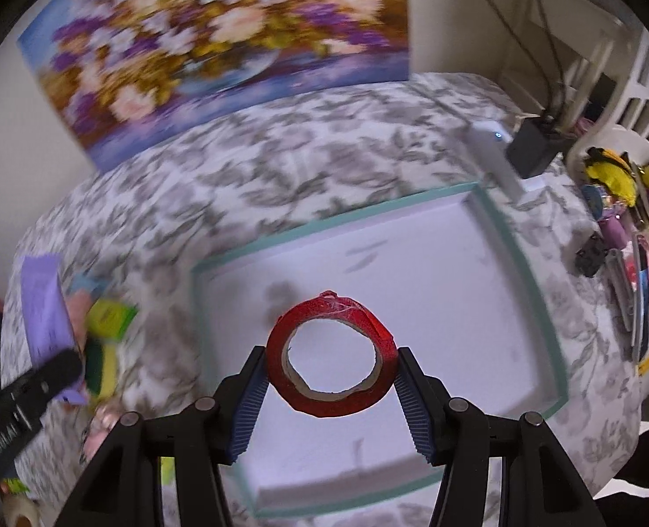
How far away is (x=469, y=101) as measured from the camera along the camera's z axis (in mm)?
329

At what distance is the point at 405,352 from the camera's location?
0.330 ft

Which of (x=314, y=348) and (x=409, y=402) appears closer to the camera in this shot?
(x=409, y=402)

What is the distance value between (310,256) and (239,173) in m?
0.144

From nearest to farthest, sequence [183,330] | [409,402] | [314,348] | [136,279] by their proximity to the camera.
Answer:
[409,402] < [314,348] < [183,330] < [136,279]

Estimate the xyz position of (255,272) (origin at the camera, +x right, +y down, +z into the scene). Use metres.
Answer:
(-0.064, 0.008, 0.248)

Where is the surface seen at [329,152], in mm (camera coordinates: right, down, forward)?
(5, -131, 300)

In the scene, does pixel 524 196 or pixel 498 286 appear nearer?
pixel 498 286

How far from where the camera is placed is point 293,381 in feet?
0.342

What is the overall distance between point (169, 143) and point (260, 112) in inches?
6.30

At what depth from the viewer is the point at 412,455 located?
0.560 feet

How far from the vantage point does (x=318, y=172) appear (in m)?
0.290

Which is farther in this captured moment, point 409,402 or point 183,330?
point 183,330

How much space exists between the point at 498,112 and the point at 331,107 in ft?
0.885

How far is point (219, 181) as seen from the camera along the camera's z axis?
0.970ft

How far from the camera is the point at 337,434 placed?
186 mm

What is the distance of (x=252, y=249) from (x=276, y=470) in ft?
0.643

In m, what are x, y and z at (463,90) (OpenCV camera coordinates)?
(0.231, -0.296, 0.343)

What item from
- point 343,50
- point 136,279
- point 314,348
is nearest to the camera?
point 314,348

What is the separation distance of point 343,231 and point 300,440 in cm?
18.9

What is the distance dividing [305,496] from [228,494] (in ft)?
0.246

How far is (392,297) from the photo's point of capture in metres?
0.225

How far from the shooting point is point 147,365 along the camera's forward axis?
0.742ft
